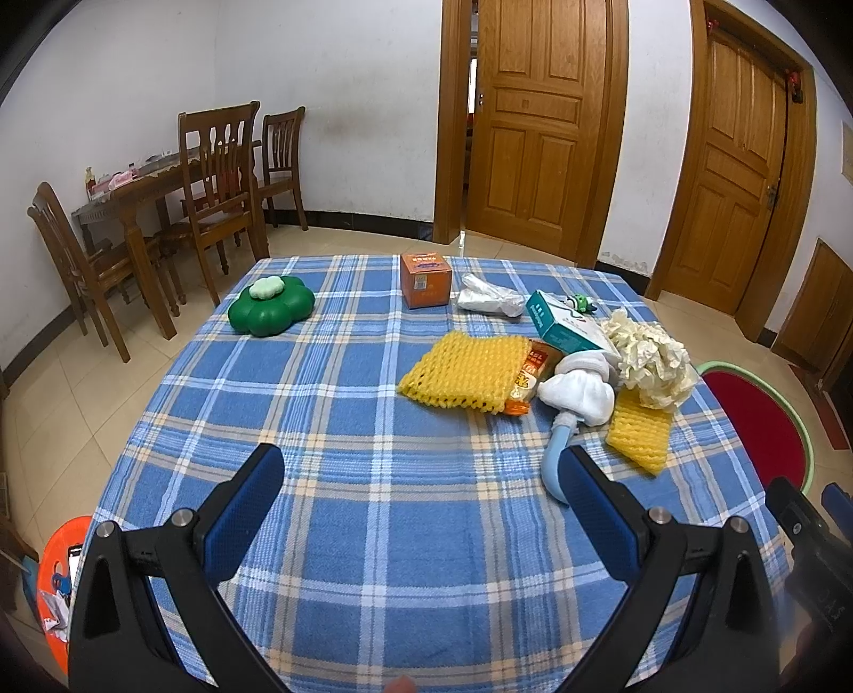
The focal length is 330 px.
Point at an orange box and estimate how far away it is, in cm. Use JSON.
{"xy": [425, 273], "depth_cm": 32.0}
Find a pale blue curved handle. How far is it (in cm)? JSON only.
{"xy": [561, 434], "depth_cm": 20.3}
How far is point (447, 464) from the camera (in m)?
0.20
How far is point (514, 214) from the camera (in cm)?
192.0
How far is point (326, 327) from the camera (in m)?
0.32
